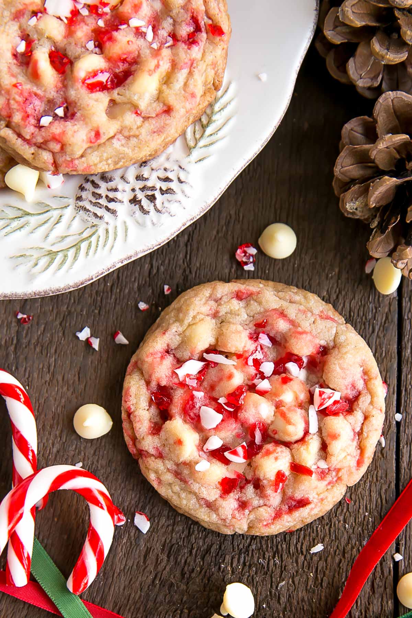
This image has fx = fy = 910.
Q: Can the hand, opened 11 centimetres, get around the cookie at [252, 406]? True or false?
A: true
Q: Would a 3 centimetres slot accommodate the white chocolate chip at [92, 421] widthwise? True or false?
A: true
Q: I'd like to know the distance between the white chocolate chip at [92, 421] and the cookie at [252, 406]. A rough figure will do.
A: 5 centimetres
